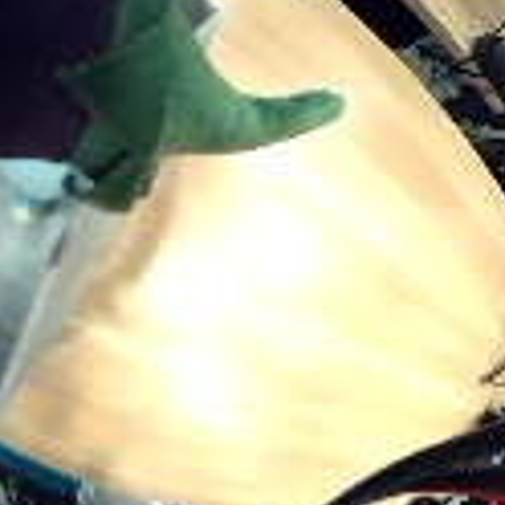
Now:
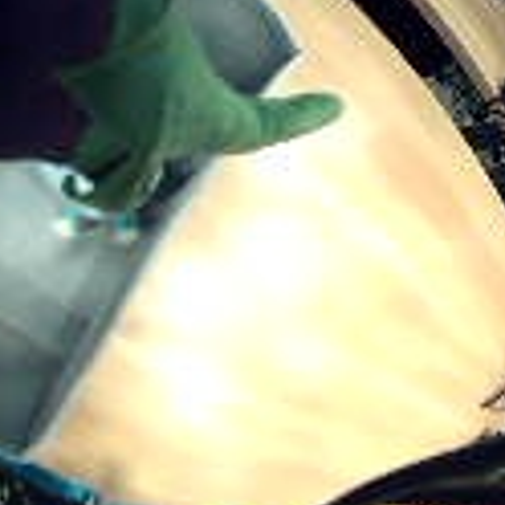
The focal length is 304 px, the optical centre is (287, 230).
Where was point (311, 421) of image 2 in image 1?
[300, 404]
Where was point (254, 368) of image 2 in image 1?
[234, 351]
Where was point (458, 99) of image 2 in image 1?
[436, 70]
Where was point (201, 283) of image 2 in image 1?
[171, 266]
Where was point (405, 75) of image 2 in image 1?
[370, 44]
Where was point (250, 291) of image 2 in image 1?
[222, 272]
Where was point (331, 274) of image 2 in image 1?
[307, 250]
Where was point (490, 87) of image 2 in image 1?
[460, 46]
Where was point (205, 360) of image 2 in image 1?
[182, 345]
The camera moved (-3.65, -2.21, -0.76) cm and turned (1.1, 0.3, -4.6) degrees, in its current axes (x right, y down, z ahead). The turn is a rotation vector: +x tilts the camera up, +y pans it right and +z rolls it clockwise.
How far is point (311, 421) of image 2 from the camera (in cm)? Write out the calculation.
Match in image 1: (300, 404)
Lens distortion: too large to triangulate
Depth ≈ 38.4 cm
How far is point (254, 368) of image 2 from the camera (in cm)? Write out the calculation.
Match in image 1: (234, 351)
Lens distortion: too large to triangulate
Depth ≈ 34.9 cm
